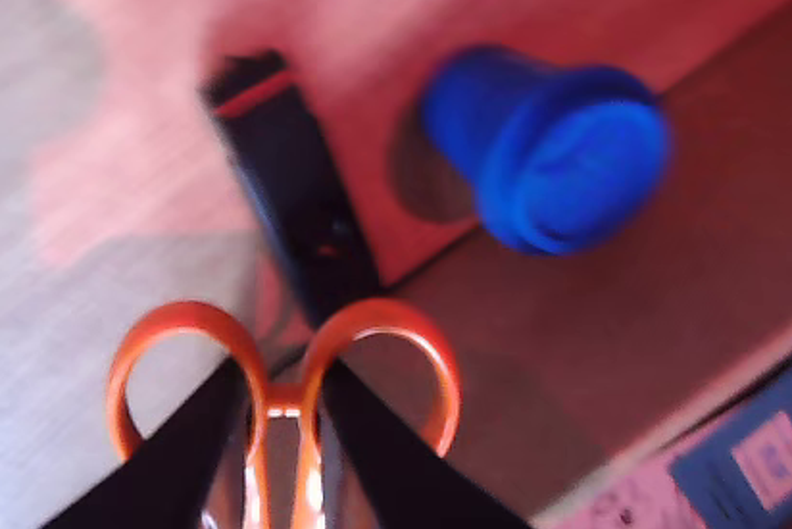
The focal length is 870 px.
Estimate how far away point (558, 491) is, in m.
0.147
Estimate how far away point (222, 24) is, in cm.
16.8
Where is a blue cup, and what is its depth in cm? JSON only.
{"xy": [560, 151], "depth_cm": 15.5}
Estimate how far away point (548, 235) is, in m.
0.166
